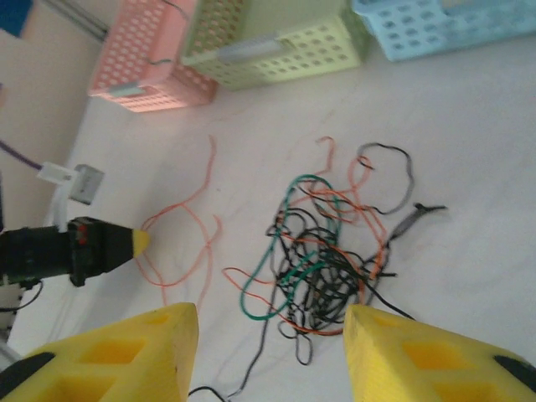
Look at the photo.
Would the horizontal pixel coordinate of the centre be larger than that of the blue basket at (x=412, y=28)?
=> no
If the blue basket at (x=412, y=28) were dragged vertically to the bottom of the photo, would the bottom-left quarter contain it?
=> no
